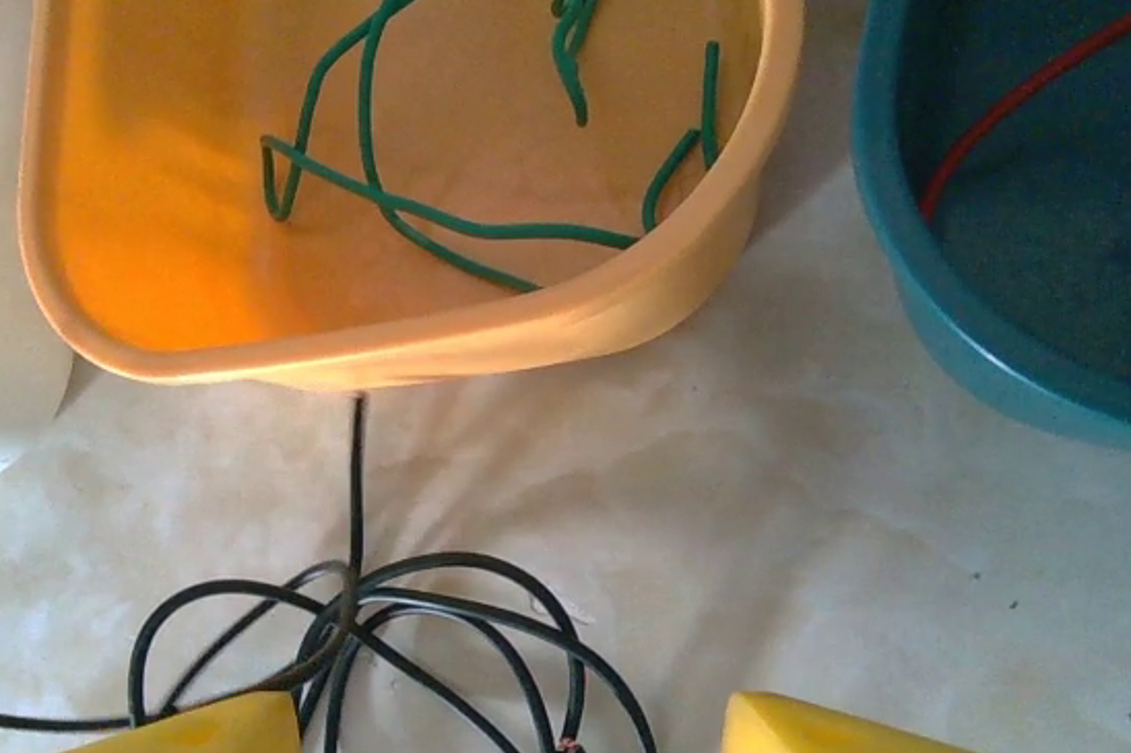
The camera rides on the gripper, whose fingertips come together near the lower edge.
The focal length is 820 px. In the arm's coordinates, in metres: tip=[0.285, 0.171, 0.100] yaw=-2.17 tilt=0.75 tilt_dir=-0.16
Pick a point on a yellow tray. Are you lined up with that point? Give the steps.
Yellow tray: at (182, 36)
Going straight down, the gripper lands at: (662, 674)
Error right in the picture: about -0.118 m
Error up in the picture: about 0.167 m
Picture right, in the arm's axes = (cos(yaw), sin(yaw)) = (cos(-2.17), sin(-2.17)) = (-0.564, -0.826)
Picture up, in the arm's axes = (-sin(yaw), cos(yaw)) = (0.826, -0.564)
Move = error right * picture right + error up * picture up = -0.118 * (-0.564, -0.826) + 0.167 * (0.826, -0.564) = (0.204, 0.003) m
Target = tip + move = (0.285, 0.171) + (0.204, 0.003) = (0.489, 0.174) m
Length of the move = sqrt(0.204^2 + 0.003^2) = 0.204 m
Lined up (within 0.02 m)? 0.204 >= 0.02, so no
